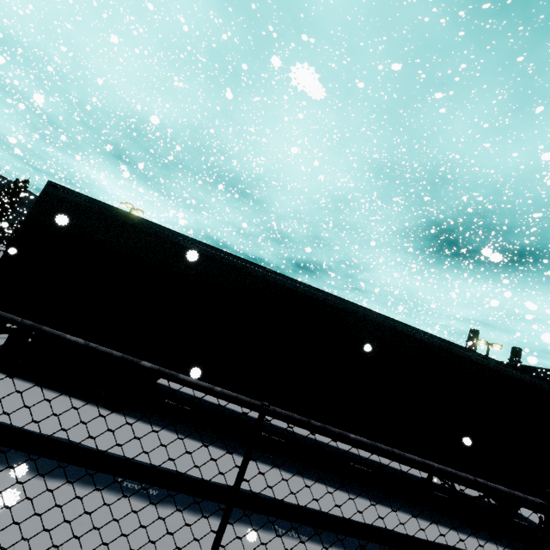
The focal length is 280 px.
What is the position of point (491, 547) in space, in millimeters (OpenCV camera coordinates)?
(4429, 5569, 5613)

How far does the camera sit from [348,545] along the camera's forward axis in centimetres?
475

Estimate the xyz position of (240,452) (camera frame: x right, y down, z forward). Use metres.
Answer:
(-0.70, 3.58, 5.55)

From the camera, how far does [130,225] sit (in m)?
5.82

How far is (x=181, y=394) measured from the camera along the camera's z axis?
7680mm

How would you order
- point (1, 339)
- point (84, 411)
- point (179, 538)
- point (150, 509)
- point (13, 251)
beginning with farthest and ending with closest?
point (1, 339) → point (84, 411) → point (13, 251) → point (150, 509) → point (179, 538)

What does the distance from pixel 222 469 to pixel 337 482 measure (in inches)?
110

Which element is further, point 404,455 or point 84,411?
point 84,411

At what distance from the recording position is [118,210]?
19.3 feet

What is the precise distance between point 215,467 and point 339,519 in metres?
2.25

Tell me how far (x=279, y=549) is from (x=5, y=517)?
11.4 feet

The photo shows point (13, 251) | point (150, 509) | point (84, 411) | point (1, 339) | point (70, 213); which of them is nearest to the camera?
point (150, 509)

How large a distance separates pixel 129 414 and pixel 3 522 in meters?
2.41

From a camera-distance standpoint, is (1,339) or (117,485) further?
(1,339)

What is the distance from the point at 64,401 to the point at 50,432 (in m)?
1.13

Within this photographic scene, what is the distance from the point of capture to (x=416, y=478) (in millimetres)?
8227

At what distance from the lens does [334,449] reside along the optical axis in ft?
26.3

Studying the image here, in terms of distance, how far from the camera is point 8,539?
2705mm

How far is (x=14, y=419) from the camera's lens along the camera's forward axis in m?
3.90

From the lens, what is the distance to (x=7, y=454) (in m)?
3.87

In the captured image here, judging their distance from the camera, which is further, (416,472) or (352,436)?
(416,472)

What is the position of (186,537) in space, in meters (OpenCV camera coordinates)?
(-1.18, 3.51, 3.67)

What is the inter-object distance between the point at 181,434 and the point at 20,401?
2670mm
